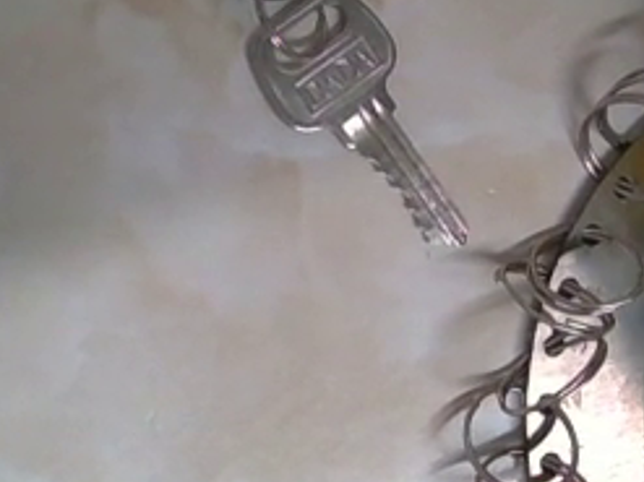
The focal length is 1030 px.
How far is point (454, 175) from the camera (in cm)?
19.4
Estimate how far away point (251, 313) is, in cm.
18.2
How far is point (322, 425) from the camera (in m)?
0.19
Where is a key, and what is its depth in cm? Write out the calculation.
Position in the image: (324, 53)
Opposite edges: (287, 6), (445, 242)
Apparent span = sqrt((445 - 287)**2 + (242 - 6)**2) = 284 px
Real span ~ 5.3 cm
Depth = focal length * real span / apparent span = 1030 * 5.3 / 284 = 19.2 cm
